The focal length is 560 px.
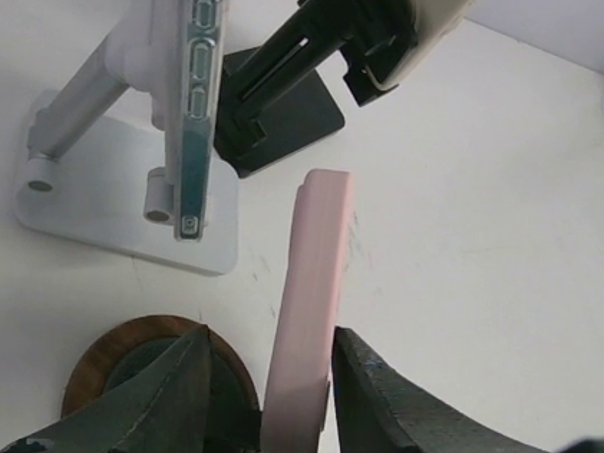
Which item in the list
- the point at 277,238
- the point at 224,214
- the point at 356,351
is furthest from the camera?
the point at 277,238

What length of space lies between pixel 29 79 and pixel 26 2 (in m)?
0.04

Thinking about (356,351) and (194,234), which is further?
(194,234)

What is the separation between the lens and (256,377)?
279 millimetres

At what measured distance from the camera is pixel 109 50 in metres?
0.18

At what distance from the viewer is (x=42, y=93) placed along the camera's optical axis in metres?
0.26

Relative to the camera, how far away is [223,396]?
9.57 inches

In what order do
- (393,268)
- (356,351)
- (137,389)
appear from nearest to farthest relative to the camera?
(137,389), (356,351), (393,268)

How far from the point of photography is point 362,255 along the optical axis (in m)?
0.37

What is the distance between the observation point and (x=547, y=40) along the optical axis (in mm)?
751

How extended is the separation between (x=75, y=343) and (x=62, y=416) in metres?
0.03

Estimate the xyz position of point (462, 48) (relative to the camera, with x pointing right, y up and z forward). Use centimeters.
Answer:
(16.4, 18.2, 60.2)

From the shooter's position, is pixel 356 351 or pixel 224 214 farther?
pixel 224 214

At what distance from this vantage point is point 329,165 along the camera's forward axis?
383 millimetres

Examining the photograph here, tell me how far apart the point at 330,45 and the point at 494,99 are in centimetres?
38.9

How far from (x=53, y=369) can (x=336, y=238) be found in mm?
150

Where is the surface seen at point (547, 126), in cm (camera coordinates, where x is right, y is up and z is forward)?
(28.5, 11.5, 67.7)

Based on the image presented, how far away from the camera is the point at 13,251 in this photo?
22.6 centimetres

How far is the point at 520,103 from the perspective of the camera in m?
0.65

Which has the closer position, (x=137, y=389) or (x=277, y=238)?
(x=137, y=389)

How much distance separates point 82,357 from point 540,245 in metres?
0.46

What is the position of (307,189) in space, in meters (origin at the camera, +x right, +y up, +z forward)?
(0.001, 0.009, 0.138)

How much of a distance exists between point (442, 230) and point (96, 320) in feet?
0.95
